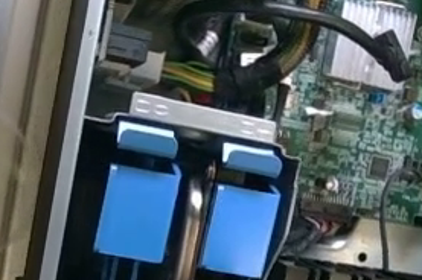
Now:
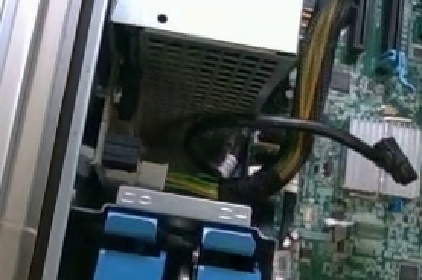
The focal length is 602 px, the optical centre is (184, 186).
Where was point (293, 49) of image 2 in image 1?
out of view
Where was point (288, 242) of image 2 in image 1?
hidden
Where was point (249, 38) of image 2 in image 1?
out of view
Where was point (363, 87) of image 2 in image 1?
out of view
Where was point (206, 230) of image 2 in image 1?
[228, 147]
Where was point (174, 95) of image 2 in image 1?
out of view
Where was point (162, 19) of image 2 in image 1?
out of view
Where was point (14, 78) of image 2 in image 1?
out of view
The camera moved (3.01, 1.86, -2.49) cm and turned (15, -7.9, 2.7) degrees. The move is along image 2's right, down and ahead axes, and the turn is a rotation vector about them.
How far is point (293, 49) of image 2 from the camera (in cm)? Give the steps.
In image 1: out of view, so can't triangulate
Depth: about 19.8 cm
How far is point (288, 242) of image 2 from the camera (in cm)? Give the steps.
In image 1: hidden, so can't triangulate
Depth: about 32.9 cm
